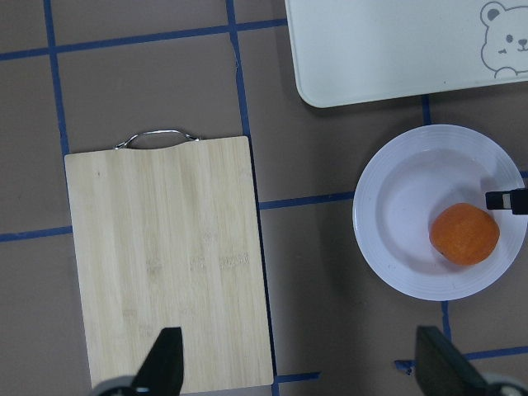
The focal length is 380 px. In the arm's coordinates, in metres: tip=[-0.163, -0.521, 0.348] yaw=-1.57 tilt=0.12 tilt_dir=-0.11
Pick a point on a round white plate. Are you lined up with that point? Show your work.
Round white plate: pixel (435, 167)
Spot straight below the gripper: (274, 243)
Offset right in the picture: about 0.210 m
Offset up in the picture: about 0.098 m
Picture right, in the arm's axes = (cos(yaw), sin(yaw)) = (cos(-1.57), sin(-1.57)) = (0.001, -1.000)
Picture up, in the arm's axes = (-sin(yaw), cos(yaw)) = (1.000, 0.001)
Move = offset right * picture right + offset up * picture up = 0.210 * (0.001, -1.000) + 0.098 * (1.000, 0.001) = (0.098, -0.210) m
Target = tip + move = (-0.163, -0.521) + (0.098, -0.210) = (-0.065, -0.731) m
Distance to move = sqrt(0.098^2 + (-0.210)^2) = 0.232 m
Lined up (within 0.02 m)? 0.232 >= 0.02, so no
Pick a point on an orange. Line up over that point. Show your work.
Orange: pixel (464, 233)
Spot straight below the gripper: (274, 243)
Offset right in the picture: about 0.224 m
Offset up in the picture: about 0.015 m
Picture right, in the arm's axes = (cos(yaw), sin(yaw)) = (cos(-1.57), sin(-1.57)) = (0.001, -1.000)
Picture up, in the arm's axes = (-sin(yaw), cos(yaw)) = (1.000, 0.001)
Move = offset right * picture right + offset up * picture up = 0.224 * (0.001, -1.000) + 0.015 * (1.000, 0.001) = (0.015, -0.224) m
Target = tip + move = (-0.163, -0.521) + (0.015, -0.224) = (-0.148, -0.745) m
Distance to move = sqrt(0.015^2 + (-0.224)^2) = 0.225 m
Lined up before the move (within 0.02 m)? 0.225 >= 0.02, so no
